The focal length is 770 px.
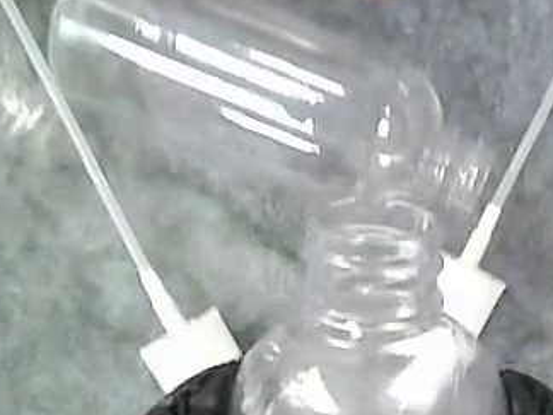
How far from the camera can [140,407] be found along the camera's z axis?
0.757ft

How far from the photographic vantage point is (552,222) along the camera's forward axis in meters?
0.210

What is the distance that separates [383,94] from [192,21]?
2.28 inches

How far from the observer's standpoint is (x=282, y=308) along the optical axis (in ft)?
0.730

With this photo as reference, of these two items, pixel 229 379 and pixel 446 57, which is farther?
pixel 446 57

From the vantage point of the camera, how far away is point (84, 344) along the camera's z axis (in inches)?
9.24

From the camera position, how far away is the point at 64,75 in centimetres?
23.8

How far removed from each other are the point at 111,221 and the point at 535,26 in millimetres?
133

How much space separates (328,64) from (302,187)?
0.116 feet

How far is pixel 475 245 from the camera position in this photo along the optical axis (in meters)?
0.212

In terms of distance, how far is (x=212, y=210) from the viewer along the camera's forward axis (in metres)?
0.228

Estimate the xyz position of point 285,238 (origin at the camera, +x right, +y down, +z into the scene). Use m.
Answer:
(0.003, 0.009, 0.223)

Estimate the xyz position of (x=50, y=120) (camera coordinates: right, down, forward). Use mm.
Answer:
(-64, -25, 239)

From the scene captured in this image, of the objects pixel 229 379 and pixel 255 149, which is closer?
pixel 229 379

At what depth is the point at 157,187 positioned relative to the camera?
0.231 meters

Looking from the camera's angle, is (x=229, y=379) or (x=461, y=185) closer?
(x=229, y=379)

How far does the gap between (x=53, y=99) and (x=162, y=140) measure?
1.34 inches
